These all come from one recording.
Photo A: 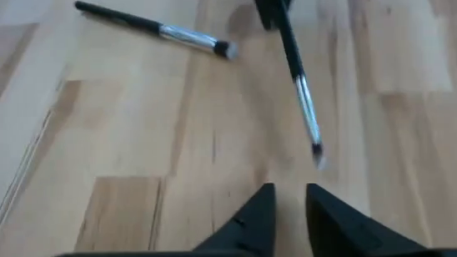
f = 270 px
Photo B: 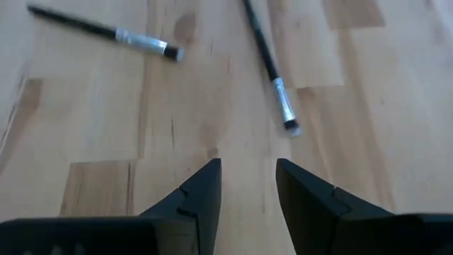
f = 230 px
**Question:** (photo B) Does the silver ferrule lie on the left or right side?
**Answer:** left

